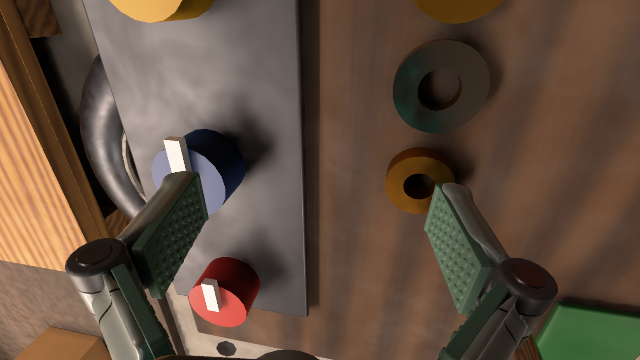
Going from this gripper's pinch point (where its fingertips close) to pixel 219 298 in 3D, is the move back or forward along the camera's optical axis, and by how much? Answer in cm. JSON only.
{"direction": "forward", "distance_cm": 12.0}

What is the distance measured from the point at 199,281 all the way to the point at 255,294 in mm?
50

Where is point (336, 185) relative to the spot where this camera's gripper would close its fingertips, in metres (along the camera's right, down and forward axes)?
(0.014, -0.004, 0.099)

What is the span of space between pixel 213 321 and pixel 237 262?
56 mm

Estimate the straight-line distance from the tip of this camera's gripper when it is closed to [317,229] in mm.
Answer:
128

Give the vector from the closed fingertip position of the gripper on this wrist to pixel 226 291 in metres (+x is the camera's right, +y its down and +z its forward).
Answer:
(-0.073, 0.081, 0.117)

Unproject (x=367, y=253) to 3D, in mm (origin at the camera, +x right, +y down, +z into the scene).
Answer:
(39, 61, 262)

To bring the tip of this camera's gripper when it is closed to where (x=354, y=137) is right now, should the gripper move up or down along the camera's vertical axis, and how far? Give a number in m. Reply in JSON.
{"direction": "up", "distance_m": 0.037}

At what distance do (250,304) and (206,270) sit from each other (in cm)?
4.8

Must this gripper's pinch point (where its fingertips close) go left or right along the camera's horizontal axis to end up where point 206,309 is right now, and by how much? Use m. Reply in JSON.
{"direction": "left", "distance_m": 0.096}

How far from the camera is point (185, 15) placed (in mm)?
168

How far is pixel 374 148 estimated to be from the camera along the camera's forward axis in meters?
0.21

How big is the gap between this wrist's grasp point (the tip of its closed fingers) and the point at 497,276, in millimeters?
72

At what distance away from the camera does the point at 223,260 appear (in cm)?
27.7

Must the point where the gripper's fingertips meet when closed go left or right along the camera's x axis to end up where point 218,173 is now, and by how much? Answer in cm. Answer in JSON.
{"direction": "left", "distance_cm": 6.2}

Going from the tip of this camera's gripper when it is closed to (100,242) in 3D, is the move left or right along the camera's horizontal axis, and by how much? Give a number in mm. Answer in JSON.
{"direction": "left", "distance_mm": 64}

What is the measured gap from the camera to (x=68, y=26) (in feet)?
3.61

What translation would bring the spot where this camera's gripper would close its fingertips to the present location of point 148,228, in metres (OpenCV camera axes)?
(-0.053, 0.007, -0.035)

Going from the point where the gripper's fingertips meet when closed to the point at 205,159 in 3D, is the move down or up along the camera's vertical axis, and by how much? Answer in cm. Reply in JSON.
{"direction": "up", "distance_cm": 2.1}

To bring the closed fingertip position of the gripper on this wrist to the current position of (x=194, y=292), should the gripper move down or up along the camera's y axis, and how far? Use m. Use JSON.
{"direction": "down", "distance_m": 0.085}
